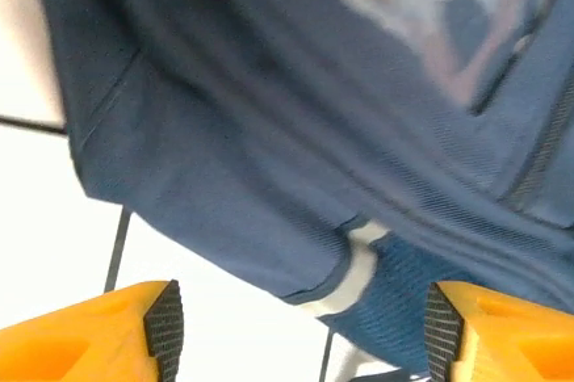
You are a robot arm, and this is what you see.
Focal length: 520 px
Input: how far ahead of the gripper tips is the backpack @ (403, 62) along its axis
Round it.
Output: About 8 centimetres, forward only.
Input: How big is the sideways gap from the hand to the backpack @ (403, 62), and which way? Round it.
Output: About 3 centimetres to the right, I think.
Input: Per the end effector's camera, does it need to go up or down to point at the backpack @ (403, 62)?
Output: Up.
